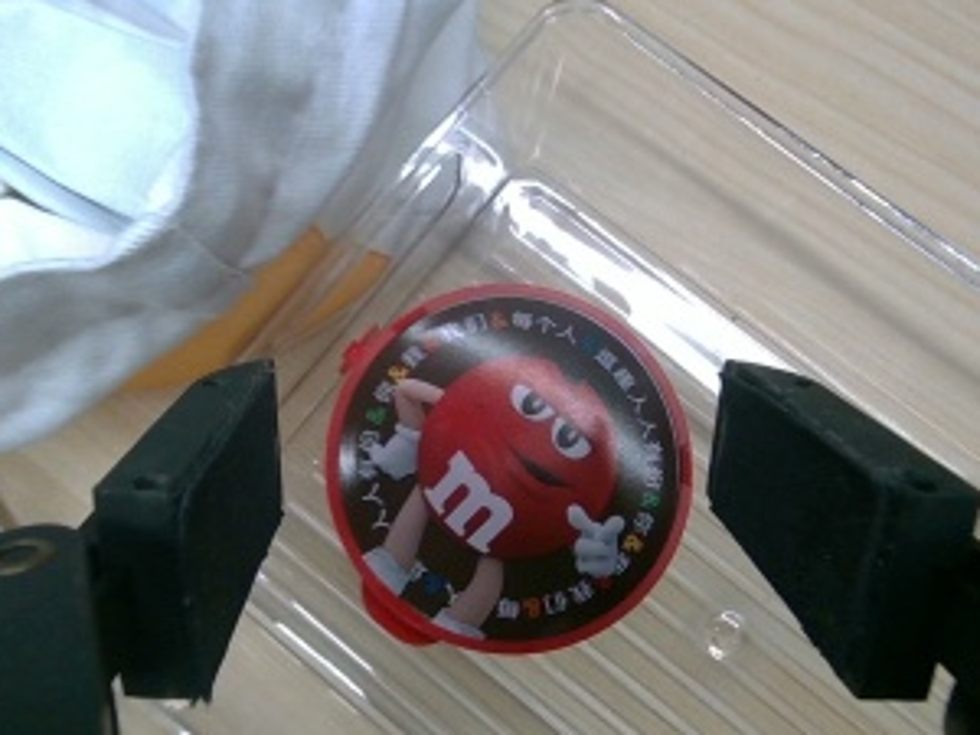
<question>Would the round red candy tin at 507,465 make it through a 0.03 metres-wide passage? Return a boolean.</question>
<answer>false</answer>
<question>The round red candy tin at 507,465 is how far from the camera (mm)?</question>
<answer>Around 121 millimetres.</answer>
